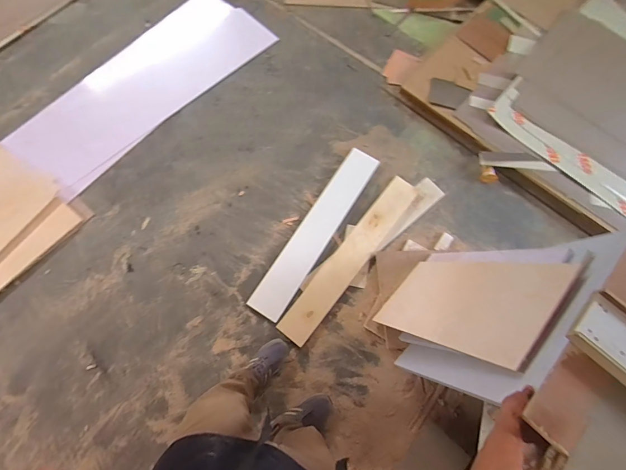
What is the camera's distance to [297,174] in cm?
158.7

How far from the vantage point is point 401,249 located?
152.9 cm

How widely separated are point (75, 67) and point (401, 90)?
5.475ft

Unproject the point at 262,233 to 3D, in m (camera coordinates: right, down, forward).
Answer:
(-0.222, -0.009, 1.481)

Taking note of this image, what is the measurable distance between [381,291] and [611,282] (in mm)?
778

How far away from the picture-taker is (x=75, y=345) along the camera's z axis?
1.308 meters

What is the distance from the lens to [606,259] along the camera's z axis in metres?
0.904

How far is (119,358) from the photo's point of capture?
129.7 centimetres

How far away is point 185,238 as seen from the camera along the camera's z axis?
146.4cm

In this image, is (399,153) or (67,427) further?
(399,153)

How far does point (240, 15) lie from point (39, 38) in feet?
3.418

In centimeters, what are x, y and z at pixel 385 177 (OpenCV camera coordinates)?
(34.2, -27.1, 157.8)

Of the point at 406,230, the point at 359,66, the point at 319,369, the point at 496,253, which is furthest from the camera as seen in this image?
the point at 359,66

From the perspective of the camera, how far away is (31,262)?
1403 mm

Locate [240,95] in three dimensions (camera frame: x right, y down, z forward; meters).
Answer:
(-0.356, -0.677, 1.630)

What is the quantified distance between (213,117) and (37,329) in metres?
1.164

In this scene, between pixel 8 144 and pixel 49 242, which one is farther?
pixel 8 144

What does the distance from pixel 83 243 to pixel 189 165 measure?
0.560 meters

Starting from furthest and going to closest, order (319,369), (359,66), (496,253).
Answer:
(359,66)
(319,369)
(496,253)

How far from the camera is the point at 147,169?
155.4 centimetres

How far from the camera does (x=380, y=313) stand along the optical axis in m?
1.364

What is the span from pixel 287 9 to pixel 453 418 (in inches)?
86.44
